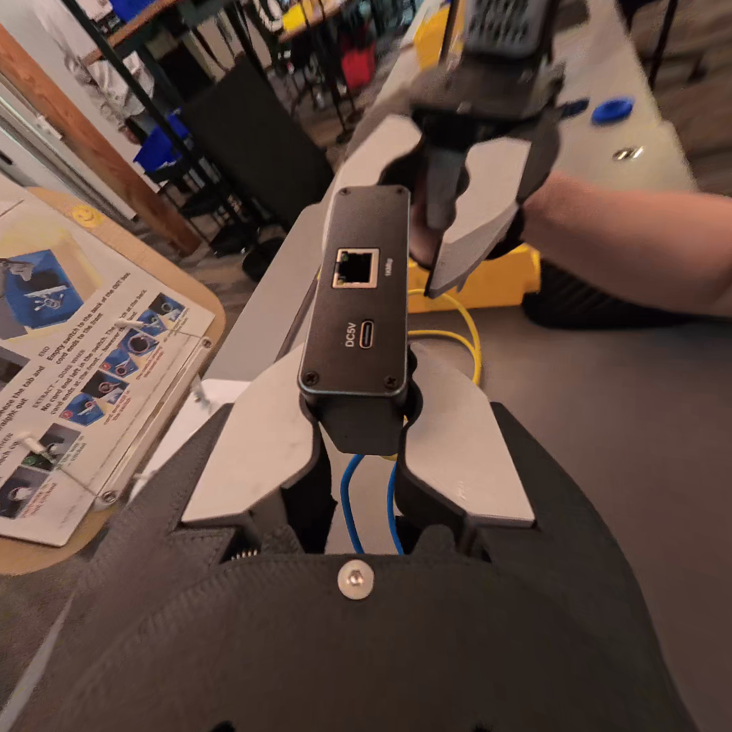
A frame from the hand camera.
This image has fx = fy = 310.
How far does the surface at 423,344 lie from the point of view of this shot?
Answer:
450 mm.
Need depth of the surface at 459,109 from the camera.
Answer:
156 mm.
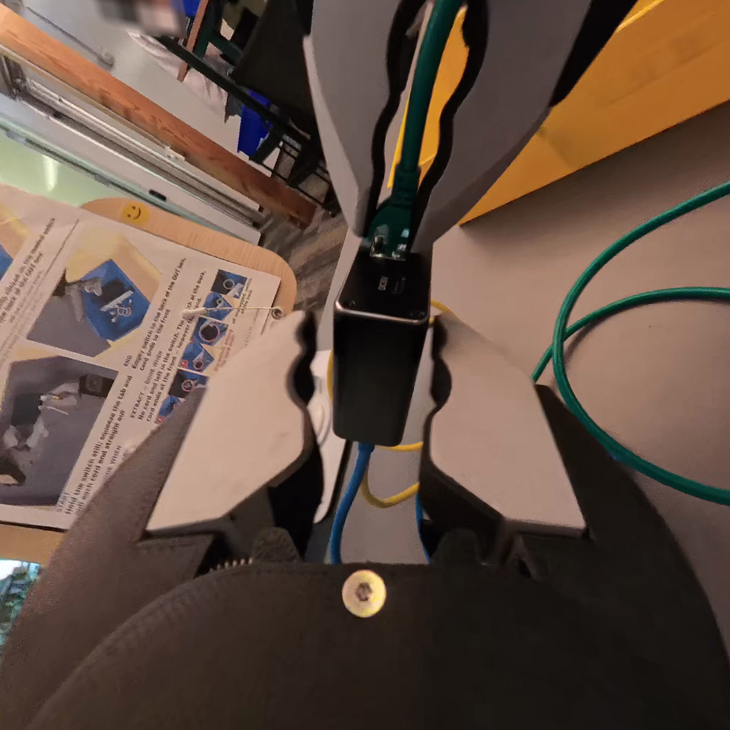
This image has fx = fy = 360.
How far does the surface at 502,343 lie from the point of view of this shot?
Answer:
320 mm.
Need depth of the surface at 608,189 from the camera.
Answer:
284 mm.
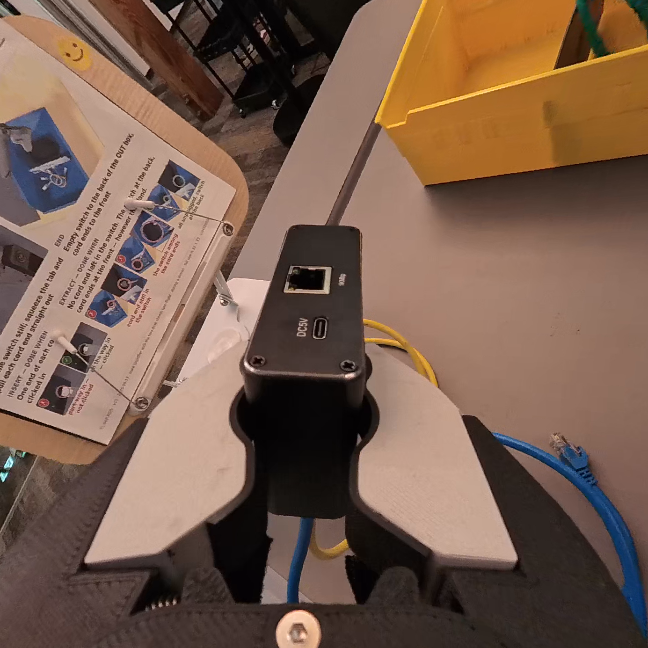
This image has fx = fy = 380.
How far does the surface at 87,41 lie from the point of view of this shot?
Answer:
3886 mm.
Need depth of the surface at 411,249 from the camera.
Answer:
437 mm.
